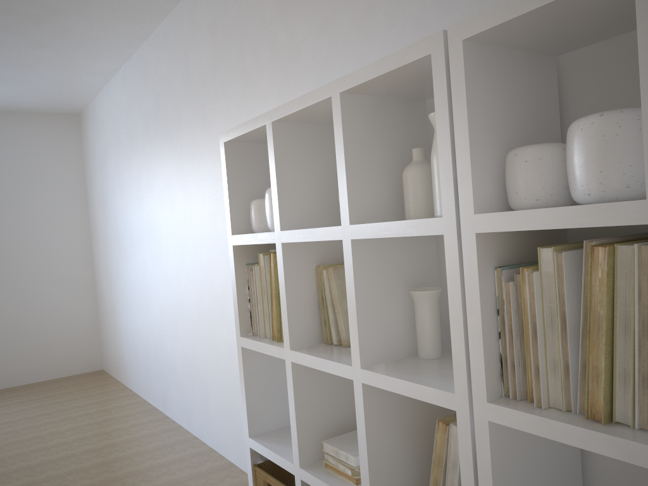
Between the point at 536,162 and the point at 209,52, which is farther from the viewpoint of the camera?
the point at 209,52

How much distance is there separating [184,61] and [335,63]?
1.63 meters

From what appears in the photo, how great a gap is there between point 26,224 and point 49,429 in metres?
2.45

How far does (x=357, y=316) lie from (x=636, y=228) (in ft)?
2.39

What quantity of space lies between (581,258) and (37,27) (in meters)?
3.74

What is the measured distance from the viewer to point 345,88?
1.54 m

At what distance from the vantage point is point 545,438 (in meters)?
1.33

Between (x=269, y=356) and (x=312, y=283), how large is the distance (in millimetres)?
511

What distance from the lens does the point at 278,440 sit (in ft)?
7.24

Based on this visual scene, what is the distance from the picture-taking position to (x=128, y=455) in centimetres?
360

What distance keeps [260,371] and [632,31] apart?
5.65 feet

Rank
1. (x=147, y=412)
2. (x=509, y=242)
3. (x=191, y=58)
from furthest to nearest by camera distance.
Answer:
(x=147, y=412), (x=191, y=58), (x=509, y=242)

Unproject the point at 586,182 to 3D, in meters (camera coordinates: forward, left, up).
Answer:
(1.03, -0.48, 0.13)

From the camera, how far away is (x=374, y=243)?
1.62m

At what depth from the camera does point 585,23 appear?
1139mm

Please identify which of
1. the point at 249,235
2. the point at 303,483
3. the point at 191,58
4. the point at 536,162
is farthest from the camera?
the point at 191,58

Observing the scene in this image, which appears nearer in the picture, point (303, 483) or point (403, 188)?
point (403, 188)

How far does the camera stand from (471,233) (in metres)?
1.21

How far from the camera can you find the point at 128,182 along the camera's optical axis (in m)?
4.69

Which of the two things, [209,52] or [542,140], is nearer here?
[542,140]

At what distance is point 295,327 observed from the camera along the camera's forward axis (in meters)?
1.93

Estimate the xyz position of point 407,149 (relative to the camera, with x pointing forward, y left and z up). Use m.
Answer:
(1.70, -0.25, 0.31)

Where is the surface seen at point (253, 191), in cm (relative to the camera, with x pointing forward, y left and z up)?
(229, 29, 25)
